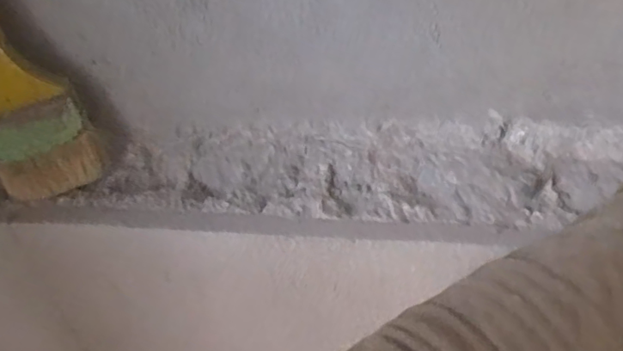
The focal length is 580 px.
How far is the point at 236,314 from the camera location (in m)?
0.526

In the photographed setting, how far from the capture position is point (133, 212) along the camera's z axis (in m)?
0.442

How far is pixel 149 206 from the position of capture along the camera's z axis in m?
0.447

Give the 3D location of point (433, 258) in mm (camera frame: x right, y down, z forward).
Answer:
(85, 58, 412)

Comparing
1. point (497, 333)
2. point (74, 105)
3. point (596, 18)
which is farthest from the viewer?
point (74, 105)

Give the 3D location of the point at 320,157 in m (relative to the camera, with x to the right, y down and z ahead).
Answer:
(0.006, -0.014, 0.464)

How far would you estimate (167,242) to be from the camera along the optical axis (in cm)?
44.2

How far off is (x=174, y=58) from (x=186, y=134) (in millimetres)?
70

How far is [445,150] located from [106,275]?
0.303 metres

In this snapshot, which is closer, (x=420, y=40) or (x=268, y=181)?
(x=420, y=40)

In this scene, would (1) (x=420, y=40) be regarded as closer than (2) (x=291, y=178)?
Yes

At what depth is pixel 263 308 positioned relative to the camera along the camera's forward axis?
1.671ft

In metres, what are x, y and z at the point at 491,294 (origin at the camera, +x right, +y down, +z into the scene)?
(0.094, 0.062, 0.309)

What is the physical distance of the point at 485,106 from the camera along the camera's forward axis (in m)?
0.431

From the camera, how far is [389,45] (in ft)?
1.337

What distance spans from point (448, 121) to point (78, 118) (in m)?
0.284

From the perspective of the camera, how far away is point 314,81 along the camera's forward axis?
43.6 cm

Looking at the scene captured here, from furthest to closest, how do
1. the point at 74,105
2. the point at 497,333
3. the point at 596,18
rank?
the point at 74,105, the point at 596,18, the point at 497,333

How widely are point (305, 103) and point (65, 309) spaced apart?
1.070 feet

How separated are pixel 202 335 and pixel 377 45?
33.1 centimetres

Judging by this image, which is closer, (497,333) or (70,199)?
(497,333)

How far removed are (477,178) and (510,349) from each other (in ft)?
0.550

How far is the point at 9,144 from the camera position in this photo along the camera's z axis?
42.5 centimetres
